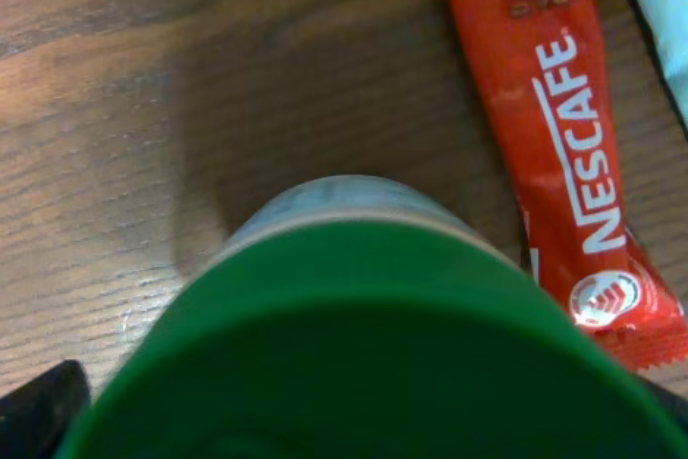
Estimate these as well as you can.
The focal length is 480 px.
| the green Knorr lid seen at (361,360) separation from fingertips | 0.035 m |
